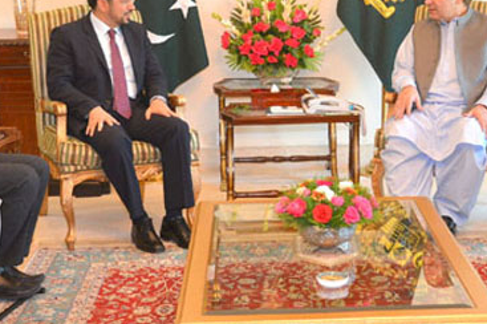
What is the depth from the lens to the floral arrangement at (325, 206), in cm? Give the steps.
Edge pixels: (277, 200), (376, 205)
Real size across the view ≈ 35.1 cm
Size in pixels = √((376 - 277)² + (205 - 200)²) = 99 px
Focal length ≈ 990 px
Distance from the camera = focal length · real size / size in pixels = 990 · 35.1 / 99 = 351.0 cm
